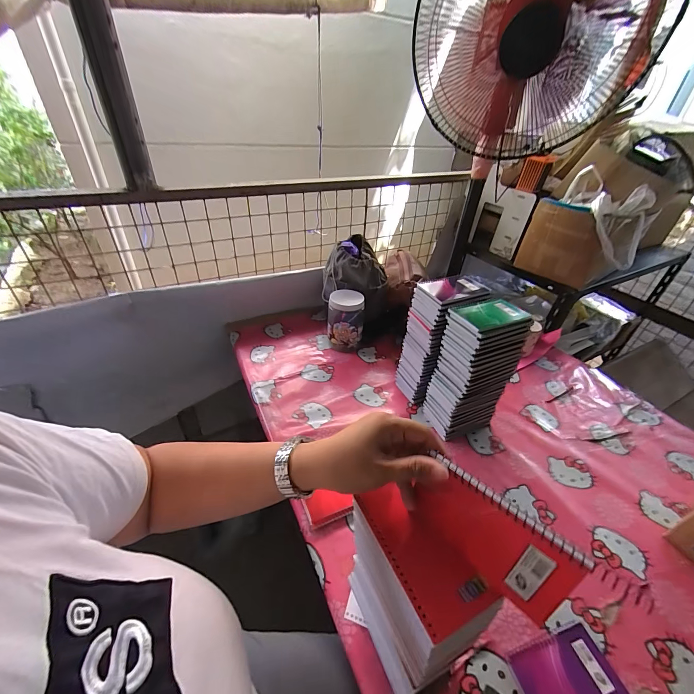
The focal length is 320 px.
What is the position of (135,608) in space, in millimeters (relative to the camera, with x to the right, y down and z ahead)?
(-132, 164, 202)

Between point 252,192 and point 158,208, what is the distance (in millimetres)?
233

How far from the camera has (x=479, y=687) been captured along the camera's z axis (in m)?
0.404

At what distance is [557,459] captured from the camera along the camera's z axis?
2.237 feet

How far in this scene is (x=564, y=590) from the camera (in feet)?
0.772

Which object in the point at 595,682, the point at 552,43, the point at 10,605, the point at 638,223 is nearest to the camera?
the point at 10,605

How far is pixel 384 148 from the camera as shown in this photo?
248.0 cm

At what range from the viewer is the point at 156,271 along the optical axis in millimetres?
851

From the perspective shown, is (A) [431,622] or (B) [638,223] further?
(B) [638,223]

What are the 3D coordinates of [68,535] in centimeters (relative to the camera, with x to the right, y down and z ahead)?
(-17.5, 11.9, 20.3)

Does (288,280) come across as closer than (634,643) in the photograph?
No

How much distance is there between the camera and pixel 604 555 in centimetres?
53.3

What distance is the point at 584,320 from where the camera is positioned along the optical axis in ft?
4.089

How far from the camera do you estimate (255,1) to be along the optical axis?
1299 mm

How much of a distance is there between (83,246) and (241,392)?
64.3 centimetres

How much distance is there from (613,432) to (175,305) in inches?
45.43

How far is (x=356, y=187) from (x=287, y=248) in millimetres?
286

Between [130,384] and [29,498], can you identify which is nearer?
[29,498]

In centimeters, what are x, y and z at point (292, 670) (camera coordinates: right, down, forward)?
(-7.2, 43.0, 42.9)

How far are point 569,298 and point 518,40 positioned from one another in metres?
0.666

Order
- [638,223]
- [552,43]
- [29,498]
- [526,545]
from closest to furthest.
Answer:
[29,498], [526,545], [552,43], [638,223]

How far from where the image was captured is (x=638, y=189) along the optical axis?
823 mm

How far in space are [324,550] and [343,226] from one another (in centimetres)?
90.5
